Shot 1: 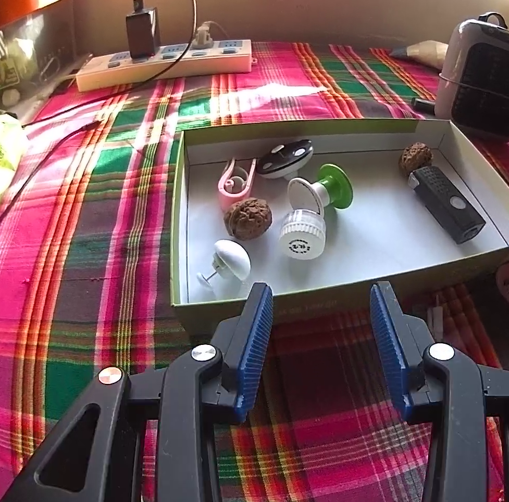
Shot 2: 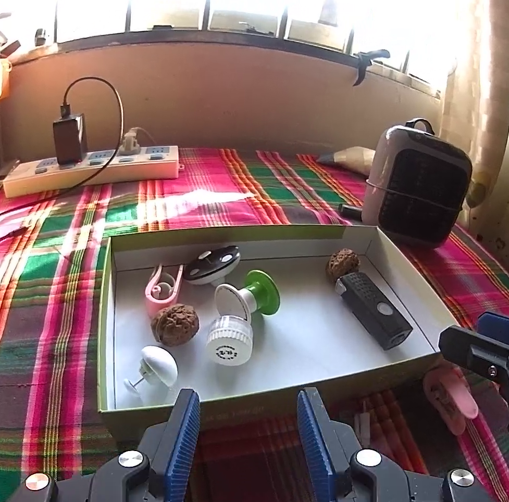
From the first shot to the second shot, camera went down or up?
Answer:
Up.
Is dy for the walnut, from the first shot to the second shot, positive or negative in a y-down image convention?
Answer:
Positive.
